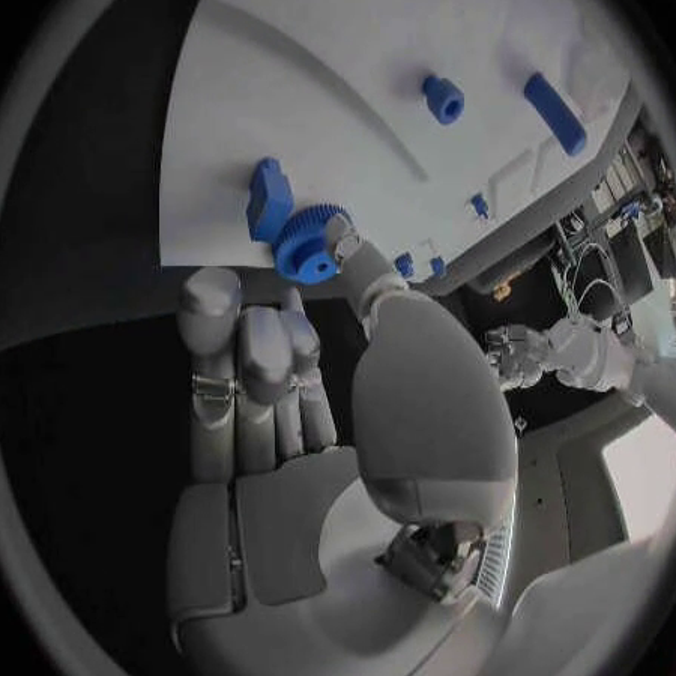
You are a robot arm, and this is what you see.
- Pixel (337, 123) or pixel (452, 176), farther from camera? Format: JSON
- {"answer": "pixel (452, 176)"}
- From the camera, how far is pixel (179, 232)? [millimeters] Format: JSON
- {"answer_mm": 82}
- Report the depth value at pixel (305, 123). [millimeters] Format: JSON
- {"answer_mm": 66}
